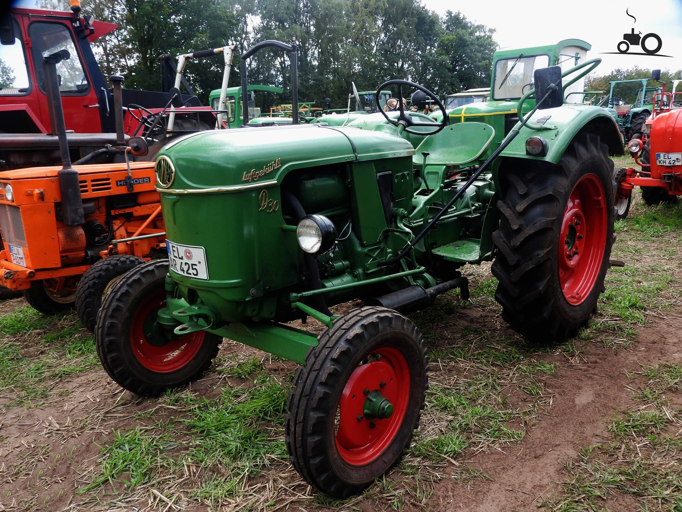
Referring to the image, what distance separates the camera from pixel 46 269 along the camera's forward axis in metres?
3.67

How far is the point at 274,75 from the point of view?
26.8 meters

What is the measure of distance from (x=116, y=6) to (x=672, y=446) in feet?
71.9

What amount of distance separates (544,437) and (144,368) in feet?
6.70

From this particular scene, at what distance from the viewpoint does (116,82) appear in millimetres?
3768

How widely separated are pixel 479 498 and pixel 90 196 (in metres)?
3.37

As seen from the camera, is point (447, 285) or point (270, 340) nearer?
point (270, 340)

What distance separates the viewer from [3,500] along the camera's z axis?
2088mm

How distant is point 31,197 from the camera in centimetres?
349

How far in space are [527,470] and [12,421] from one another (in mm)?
2595

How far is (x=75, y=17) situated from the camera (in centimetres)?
487

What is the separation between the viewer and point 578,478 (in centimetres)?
204

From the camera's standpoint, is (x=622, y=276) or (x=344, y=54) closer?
(x=622, y=276)

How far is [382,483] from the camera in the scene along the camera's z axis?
2078mm

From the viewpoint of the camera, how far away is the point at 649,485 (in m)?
1.99

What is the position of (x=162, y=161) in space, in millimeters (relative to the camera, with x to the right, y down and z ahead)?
(-769, -405, 2174)

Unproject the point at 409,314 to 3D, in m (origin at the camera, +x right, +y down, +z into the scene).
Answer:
(0.50, 0.43, 3.69)

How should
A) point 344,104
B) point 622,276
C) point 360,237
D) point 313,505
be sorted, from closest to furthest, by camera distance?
point 313,505
point 360,237
point 622,276
point 344,104

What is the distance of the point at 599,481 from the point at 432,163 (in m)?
2.11

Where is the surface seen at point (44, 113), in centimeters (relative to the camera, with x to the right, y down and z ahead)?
(-285, -136, 485)

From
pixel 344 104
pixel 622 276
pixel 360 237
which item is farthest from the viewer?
pixel 344 104

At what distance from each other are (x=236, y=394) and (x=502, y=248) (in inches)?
66.9

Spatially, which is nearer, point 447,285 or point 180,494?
point 180,494
